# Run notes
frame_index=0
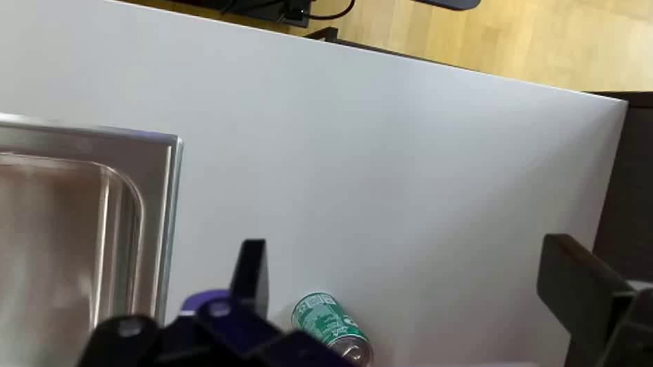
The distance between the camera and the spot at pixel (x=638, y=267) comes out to 59 centimetres.
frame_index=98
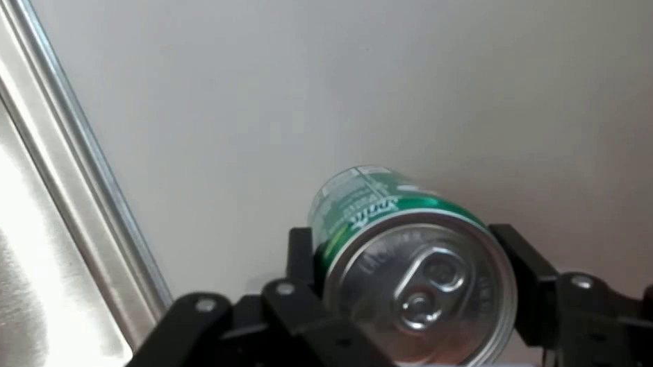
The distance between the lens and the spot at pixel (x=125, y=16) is 26 centimetres.
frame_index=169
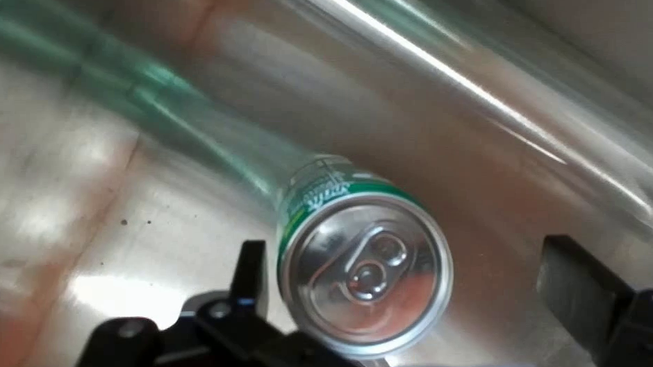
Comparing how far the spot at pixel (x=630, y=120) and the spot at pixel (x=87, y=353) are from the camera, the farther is the spot at pixel (x=630, y=120).
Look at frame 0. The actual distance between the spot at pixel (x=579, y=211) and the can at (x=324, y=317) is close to 35 centimetres.
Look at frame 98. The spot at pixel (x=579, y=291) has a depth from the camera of 12 centimetres.
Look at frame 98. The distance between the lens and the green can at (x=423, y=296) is 15 centimetres.
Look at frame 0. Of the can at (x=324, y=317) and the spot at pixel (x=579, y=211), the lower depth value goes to the can at (x=324, y=317).
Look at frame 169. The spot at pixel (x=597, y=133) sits 20 centimetres from the camera.
